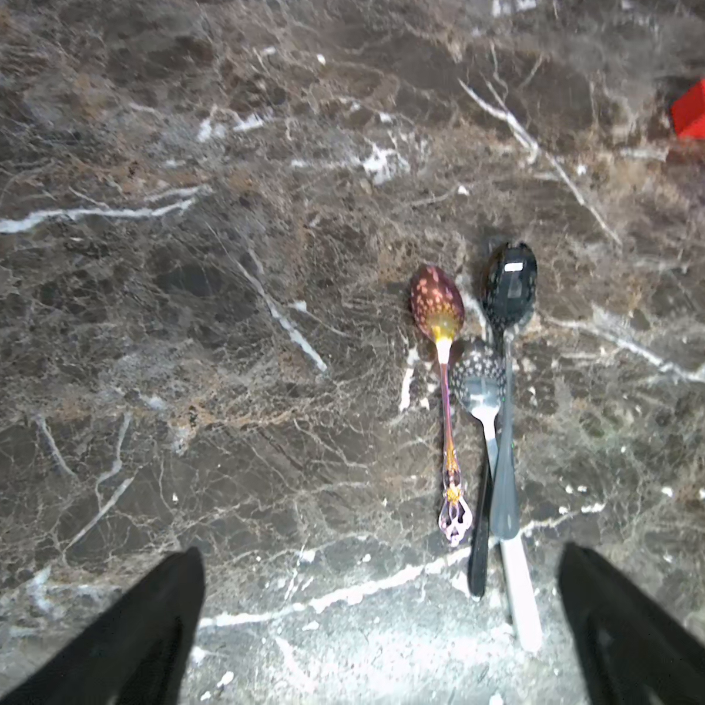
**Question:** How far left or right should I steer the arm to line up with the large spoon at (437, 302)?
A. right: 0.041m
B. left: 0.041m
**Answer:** A. right: 0.041m

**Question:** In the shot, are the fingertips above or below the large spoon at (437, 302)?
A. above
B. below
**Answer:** B. below

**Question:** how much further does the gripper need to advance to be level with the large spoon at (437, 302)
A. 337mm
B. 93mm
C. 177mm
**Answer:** C. 177mm

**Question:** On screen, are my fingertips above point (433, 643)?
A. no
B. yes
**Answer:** B. yes

